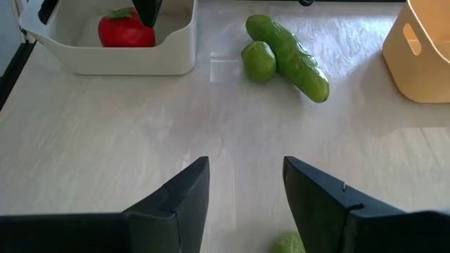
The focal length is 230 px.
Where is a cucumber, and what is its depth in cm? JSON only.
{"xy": [297, 65], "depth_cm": 29.0}
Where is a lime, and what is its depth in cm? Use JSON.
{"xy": [258, 57], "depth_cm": 29.2}
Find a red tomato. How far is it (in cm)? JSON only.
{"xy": [124, 32], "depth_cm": 28.4}
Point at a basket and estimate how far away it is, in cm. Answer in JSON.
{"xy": [416, 46], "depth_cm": 28.8}
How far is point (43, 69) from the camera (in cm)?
33.1
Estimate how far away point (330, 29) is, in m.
0.378
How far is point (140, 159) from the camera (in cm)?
27.1
